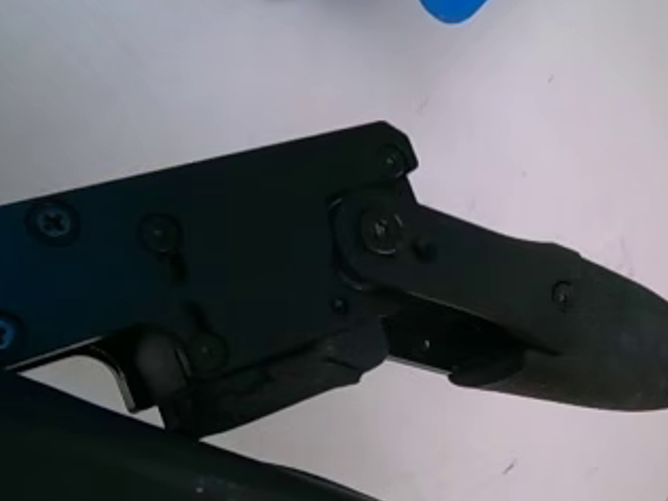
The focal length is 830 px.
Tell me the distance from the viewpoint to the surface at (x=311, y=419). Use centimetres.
Around 29.3 cm.
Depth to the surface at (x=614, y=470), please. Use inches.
Around 18.2 in.
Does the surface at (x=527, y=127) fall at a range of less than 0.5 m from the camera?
Yes.
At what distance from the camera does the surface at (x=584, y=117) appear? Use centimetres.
Around 34.6 cm.
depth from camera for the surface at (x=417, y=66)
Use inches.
Around 11.0 in.
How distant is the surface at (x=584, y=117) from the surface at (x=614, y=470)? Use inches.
Around 8.9 in.
